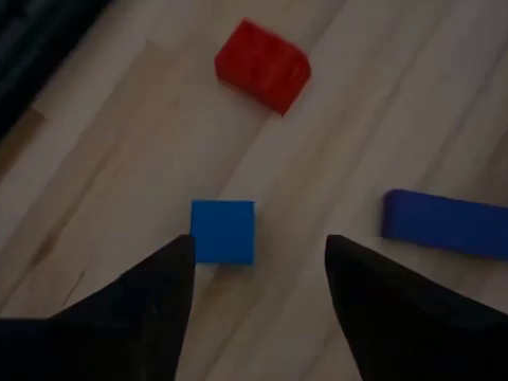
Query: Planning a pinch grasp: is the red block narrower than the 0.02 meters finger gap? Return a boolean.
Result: False
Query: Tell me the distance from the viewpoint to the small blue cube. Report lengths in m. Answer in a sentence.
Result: It's 0.155 meters away.
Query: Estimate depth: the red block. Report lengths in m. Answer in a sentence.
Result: I'd estimate 0.182 meters.
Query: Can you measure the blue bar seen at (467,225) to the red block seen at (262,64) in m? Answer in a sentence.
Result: I'd say 0.129 meters.
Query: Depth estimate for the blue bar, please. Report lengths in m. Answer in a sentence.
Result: I'd say 0.161 meters.
